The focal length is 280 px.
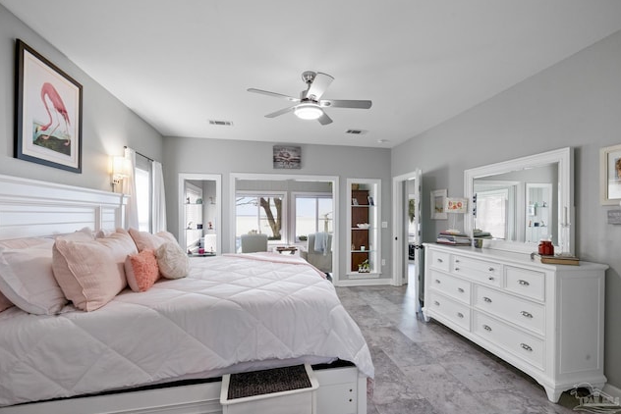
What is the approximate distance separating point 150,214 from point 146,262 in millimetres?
2521

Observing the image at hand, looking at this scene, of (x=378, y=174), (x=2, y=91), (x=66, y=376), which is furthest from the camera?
(x=378, y=174)

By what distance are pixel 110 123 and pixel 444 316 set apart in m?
4.38

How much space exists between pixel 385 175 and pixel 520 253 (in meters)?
3.09

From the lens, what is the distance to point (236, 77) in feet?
9.00

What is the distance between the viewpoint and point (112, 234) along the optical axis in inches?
87.5

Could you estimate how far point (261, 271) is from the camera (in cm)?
255

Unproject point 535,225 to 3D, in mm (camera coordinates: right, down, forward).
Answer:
(2112, 171, 2669)

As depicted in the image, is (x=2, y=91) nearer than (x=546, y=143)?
Yes

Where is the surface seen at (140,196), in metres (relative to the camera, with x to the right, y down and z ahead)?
(-2.35, -0.14, 3.94)

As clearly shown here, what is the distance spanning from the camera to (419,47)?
2243mm

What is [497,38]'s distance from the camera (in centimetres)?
211

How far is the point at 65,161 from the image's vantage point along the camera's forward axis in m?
2.41

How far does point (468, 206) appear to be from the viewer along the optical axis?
137 inches

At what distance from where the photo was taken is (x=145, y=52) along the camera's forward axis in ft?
7.70

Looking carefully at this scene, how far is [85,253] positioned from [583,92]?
12.3 ft

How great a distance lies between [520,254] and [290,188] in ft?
18.2

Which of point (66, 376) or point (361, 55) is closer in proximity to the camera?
point (66, 376)

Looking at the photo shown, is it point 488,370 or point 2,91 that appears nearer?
point 2,91

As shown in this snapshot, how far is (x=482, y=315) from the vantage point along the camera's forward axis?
9.05 ft

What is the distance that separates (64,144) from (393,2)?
2.77 m

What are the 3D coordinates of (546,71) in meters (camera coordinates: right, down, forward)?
(2.13, -1.23, 2.56)

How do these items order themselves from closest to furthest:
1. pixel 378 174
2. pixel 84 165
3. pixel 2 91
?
pixel 2 91 < pixel 84 165 < pixel 378 174
